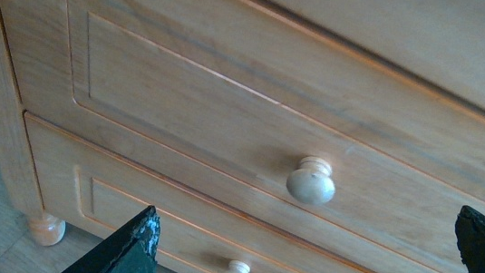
The physical width of the pale round knob at 311,186 comes out to 0.9 in.
Seen from the camera, the drawer at 92,188 lies at a depth of 11.1 in.
